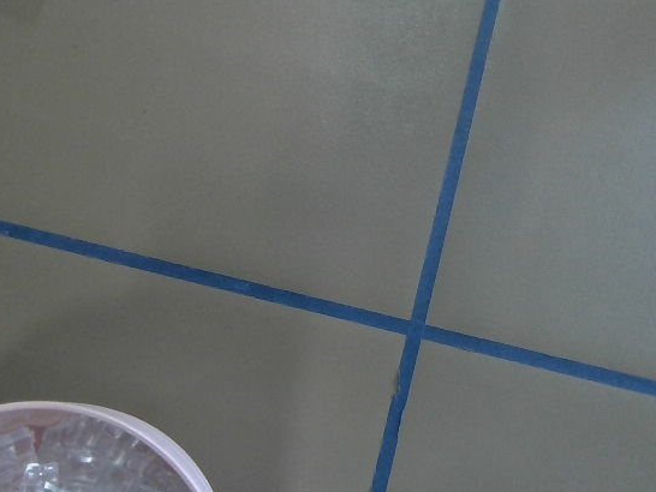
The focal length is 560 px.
**How far from the camera would you say the spot at pixel column 385, row 491 is?**
From the lens, the spot at pixel column 385, row 491 is about 0.367m away.

**How far away from the viewer does the spot at pixel column 363, row 85 sit?**
Seen from the camera, the spot at pixel column 363, row 85 lies at a depth of 0.394m.

**Depth of the spot at pixel column 347, row 305 from the viewer?**
The z-distance from the camera to the spot at pixel column 347, row 305 is 0.379m.

**Compute the depth of the spot at pixel column 273, row 204 in camera coordinates.**
From the viewpoint of this photo, the spot at pixel column 273, row 204 is 0.386m away.

**What's the straight distance from the spot at pixel column 347, row 305 over to the spot at pixel column 274, row 71?**
The real-world distance between the spot at pixel column 347, row 305 and the spot at pixel column 274, row 71 is approximately 0.174m.

**Find the depth of the spot at pixel column 572, row 126.**
The camera is separated from the spot at pixel column 572, row 126 by 0.390m.

**Let me check the distance from the spot at pixel column 299, row 340 to the spot at pixel column 273, row 204.**
The distance of the spot at pixel column 299, row 340 from the spot at pixel column 273, row 204 is about 0.095m.

**Camera-to-spot at pixel column 299, row 340 range?**
The spot at pixel column 299, row 340 lies at roughly 0.377m from the camera.

